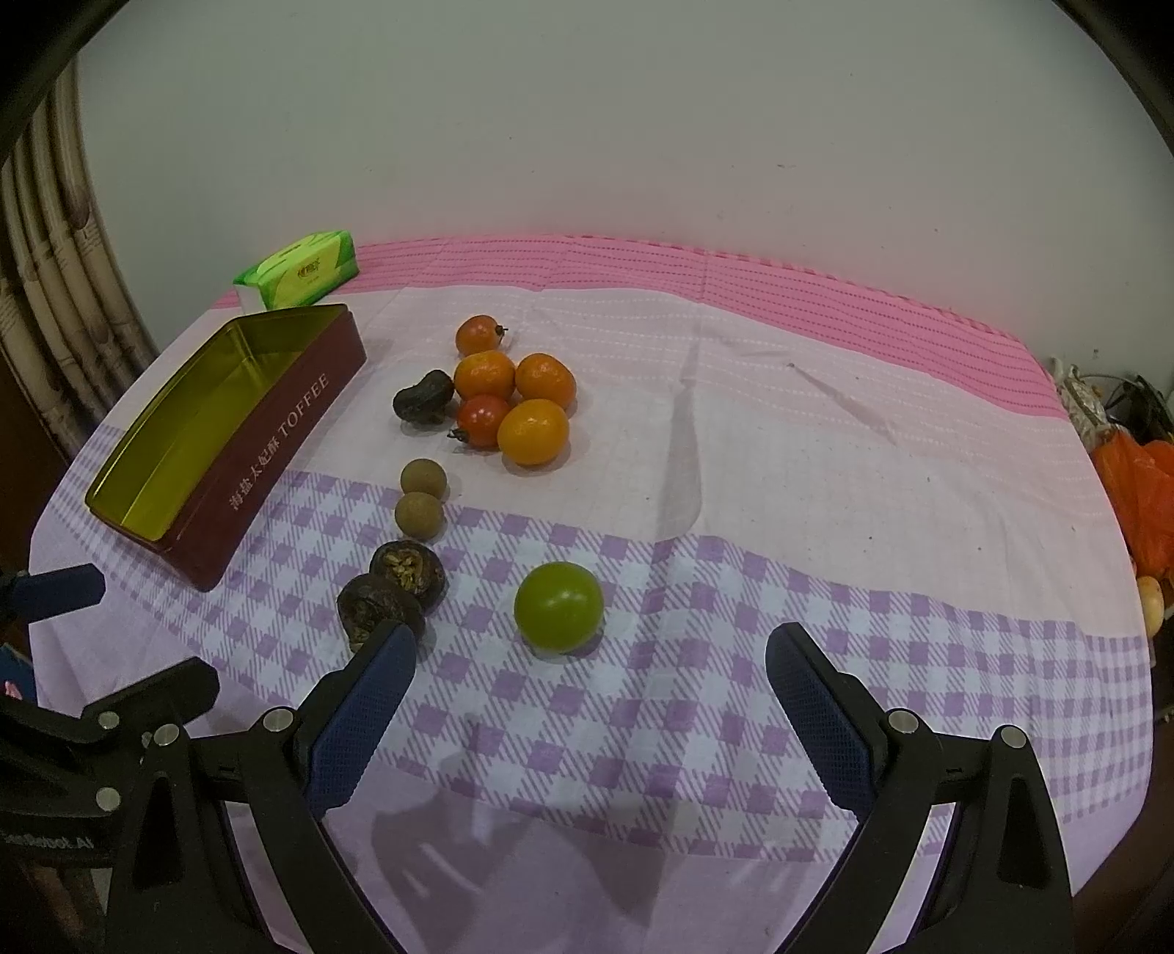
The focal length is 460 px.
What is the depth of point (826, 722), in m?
0.072
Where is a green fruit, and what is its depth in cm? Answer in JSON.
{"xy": [558, 606], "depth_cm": 17.1}
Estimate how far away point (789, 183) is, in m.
0.363
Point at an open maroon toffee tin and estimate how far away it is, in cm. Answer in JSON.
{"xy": [279, 441], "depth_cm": 25.1}
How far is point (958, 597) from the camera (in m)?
0.192
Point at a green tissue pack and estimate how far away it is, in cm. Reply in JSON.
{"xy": [301, 268], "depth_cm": 38.5}
